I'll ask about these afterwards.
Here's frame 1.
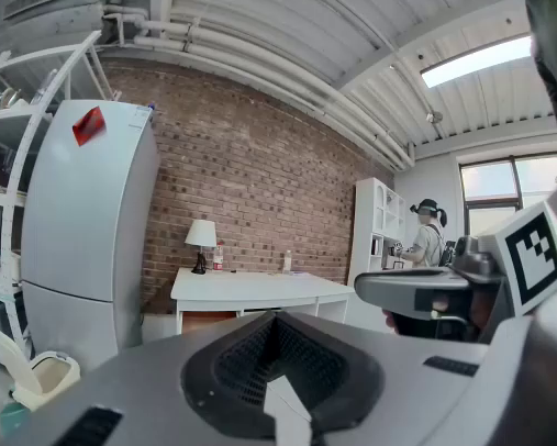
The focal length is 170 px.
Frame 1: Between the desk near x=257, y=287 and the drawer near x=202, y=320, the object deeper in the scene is the desk.
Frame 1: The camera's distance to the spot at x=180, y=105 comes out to 43.3 inches.
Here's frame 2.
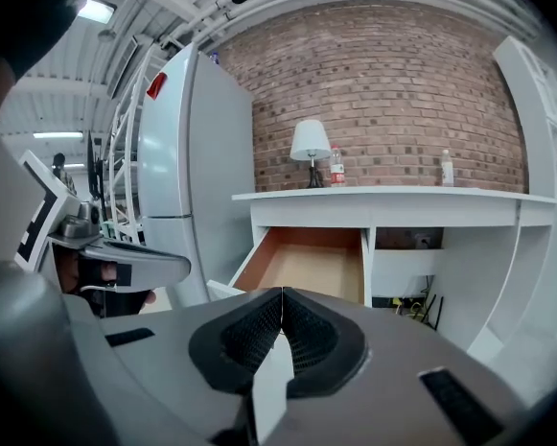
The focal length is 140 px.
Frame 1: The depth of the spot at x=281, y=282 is 45.4 inches.
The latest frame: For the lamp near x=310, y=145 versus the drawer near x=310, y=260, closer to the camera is the drawer.
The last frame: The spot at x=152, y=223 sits 23.4 inches from the camera.
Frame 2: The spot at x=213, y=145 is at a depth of 23.1 inches.
